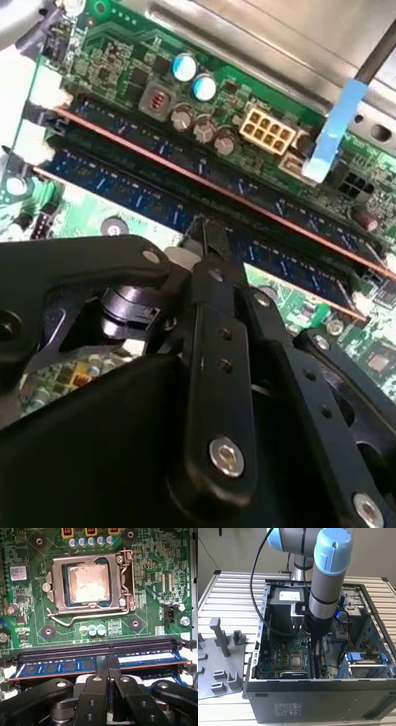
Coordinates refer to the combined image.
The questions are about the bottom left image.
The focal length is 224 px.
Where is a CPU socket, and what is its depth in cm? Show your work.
Pixel: (86, 586)
Endpoints: (46, 594), (133, 583)
Size in pixels = sqrt((133 - 46)**2 + (594 - 583)**2) = 88 px
True size ~ 7.3 cm
Distance = focal length * true size / size in pixels = 224 * 7.3 / 88 = 18.6 cm
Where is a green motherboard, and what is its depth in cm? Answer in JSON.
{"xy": [145, 550], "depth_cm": 18.5}
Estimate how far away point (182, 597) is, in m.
0.19
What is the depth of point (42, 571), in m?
0.18
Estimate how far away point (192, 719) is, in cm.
9.6
